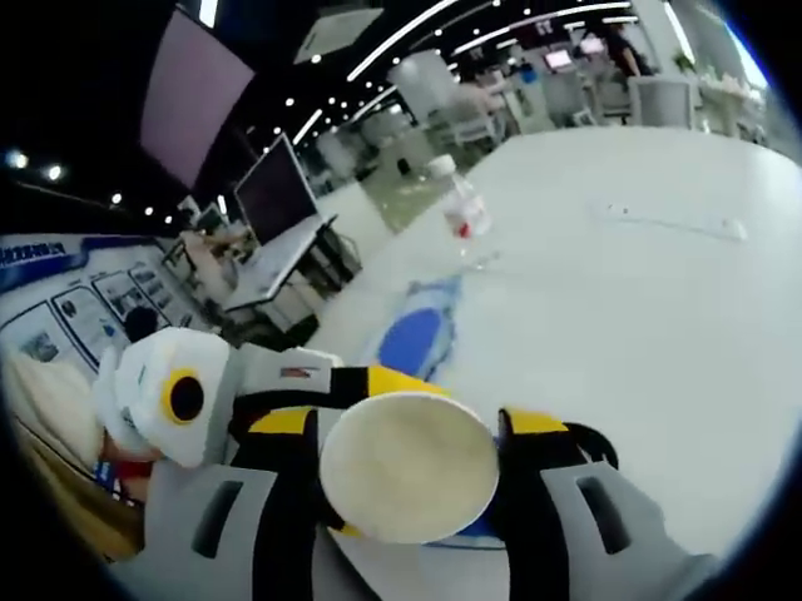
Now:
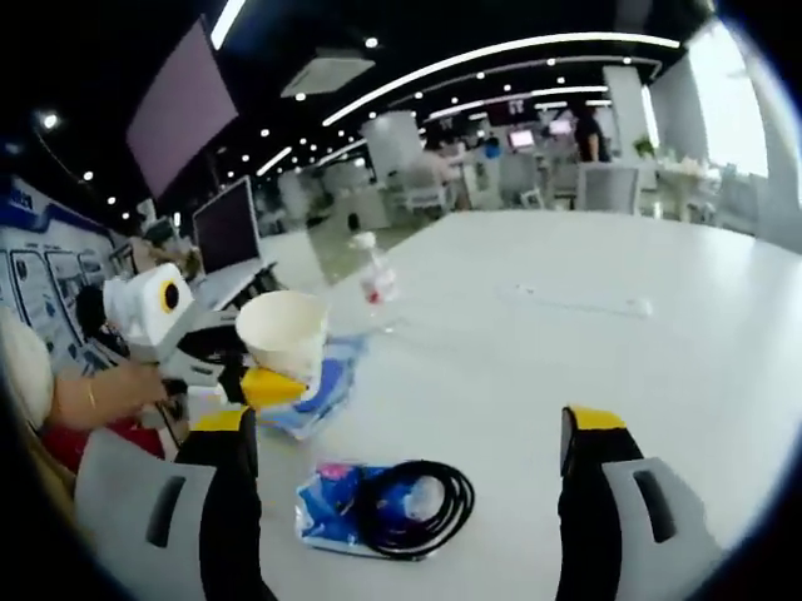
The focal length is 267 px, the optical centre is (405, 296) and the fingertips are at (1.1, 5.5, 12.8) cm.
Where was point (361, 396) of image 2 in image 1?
[465, 347]
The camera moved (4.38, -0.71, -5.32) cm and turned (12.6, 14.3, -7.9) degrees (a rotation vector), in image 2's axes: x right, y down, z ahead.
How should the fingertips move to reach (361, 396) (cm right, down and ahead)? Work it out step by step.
Match in image 1: (465, 347)
Lens distortion: too large to triangulate
Depth ≈ 34.2 cm
Right of the camera ≈ -6.0 cm
Down from the camera ≈ 13.7 cm
From the fingertips = (right, down, depth) − fingertips = (-6.0, 13.7, 34.2) − (1.1, 5.5, 12.8) = (-7.1, 8.2, 21.4) cm
Would the fingertips close on that exact spot? no
